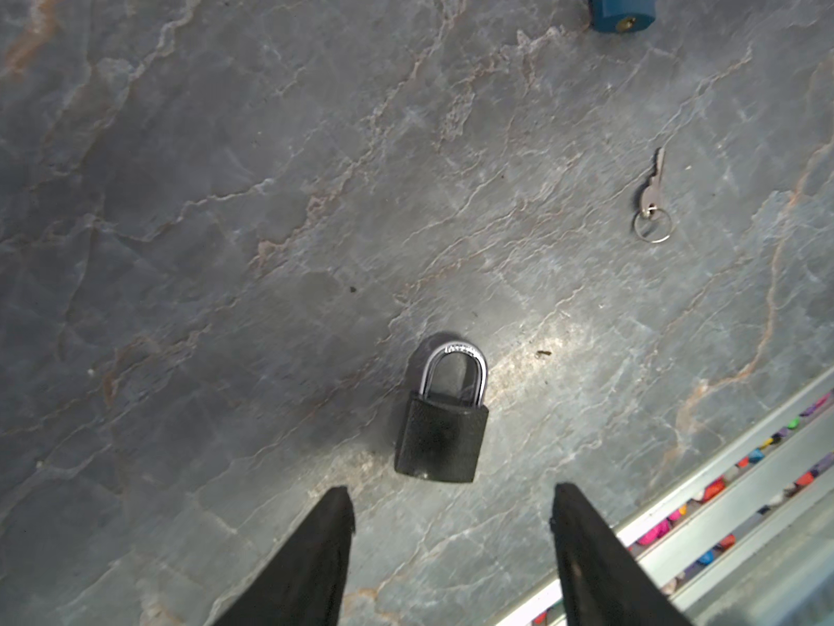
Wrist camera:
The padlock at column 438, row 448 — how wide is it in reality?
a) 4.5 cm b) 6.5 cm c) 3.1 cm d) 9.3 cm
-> c
